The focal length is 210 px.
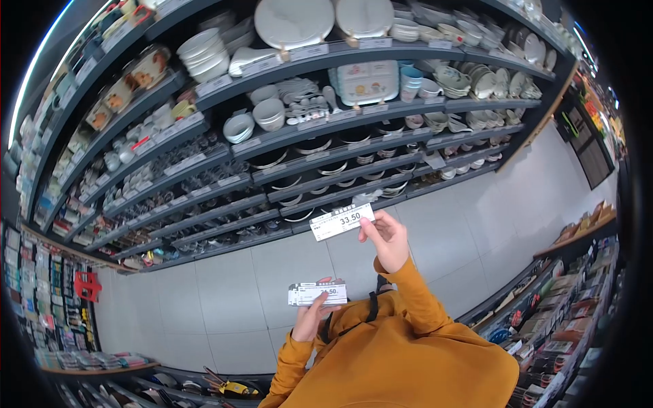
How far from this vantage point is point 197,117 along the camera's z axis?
0.506 m

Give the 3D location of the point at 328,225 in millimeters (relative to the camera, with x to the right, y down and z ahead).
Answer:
(21, 26, 329)

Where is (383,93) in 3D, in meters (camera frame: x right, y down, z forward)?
(0.257, -0.433, 0.670)

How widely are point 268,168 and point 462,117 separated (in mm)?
1246

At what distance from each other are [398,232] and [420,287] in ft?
0.370

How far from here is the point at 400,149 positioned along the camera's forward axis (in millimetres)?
1042

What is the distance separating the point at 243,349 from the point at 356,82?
1.806 meters

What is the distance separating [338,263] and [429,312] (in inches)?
48.62

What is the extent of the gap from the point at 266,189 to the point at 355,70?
27.38 inches

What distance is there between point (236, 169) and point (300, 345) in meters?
0.729

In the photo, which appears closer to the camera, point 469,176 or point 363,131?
point 363,131

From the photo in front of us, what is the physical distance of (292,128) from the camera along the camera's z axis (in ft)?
2.248

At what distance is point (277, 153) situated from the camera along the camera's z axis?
35.05 inches

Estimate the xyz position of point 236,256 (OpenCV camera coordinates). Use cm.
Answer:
(-65.1, 39.9, 160.8)

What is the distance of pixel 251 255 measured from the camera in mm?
1601

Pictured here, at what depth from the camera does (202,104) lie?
0.467m

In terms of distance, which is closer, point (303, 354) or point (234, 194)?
point (303, 354)

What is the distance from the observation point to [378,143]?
2.857ft

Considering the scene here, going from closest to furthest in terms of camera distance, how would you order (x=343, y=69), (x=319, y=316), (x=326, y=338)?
(x=319, y=316)
(x=326, y=338)
(x=343, y=69)

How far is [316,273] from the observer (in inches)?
59.55

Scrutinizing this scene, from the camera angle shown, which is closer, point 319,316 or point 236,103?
point 319,316

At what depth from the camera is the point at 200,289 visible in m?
1.567

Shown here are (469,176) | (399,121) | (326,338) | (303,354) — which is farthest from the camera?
(469,176)
